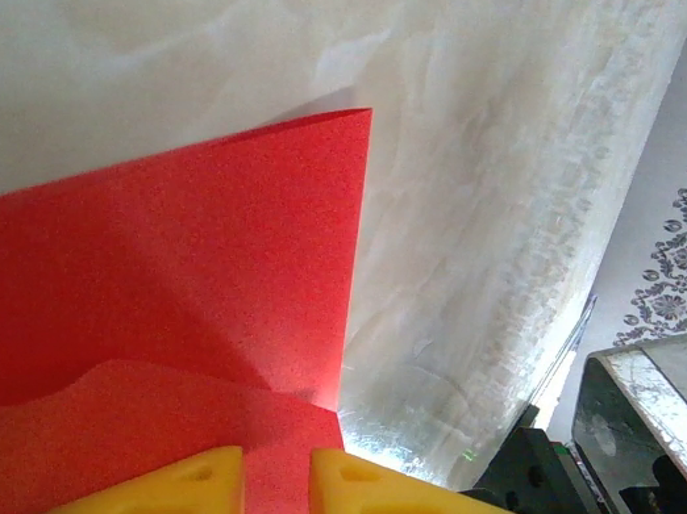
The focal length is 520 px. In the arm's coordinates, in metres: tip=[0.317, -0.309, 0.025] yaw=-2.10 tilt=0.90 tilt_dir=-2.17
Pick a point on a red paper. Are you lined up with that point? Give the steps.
Red paper: pixel (199, 259)
Going straight down, the gripper lands at: (258, 461)
Error right in the image ≈ -0.008 m
Error up in the image ≈ 0.044 m
Image right, in the arm's axes = (cos(yaw), sin(yaw)) = (cos(-2.10), sin(-2.10)) = (-0.505, -0.863)
Image up, in the arm's axes = (-sin(yaw), cos(yaw)) = (0.863, -0.505)
Move = error right · image right + error up · image up = -0.008 · (-0.505, -0.863) + 0.044 · (0.863, -0.505) = (0.042, -0.015) m
Target = tip + move = (0.317, -0.309) + (0.042, -0.015) = (0.359, -0.324) m
Length of the move = √(0.042² + (-0.015)²) = 0.045 m
Lined up (within 0.02 m)? 0.045 ≥ 0.02, so no
